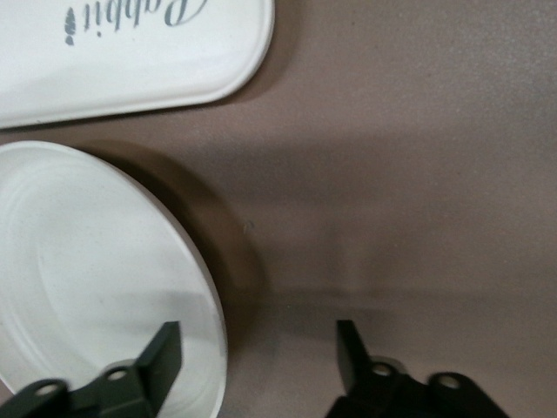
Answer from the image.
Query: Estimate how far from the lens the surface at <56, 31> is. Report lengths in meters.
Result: Approx. 0.17 m
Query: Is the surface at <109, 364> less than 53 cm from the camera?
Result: Yep
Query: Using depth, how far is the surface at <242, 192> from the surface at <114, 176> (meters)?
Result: Approx. 0.06 m
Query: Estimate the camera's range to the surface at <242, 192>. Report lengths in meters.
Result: Approx. 0.16 m
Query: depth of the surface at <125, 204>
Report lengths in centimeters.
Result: Approx. 18 cm
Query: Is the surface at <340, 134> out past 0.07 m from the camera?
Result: Yep
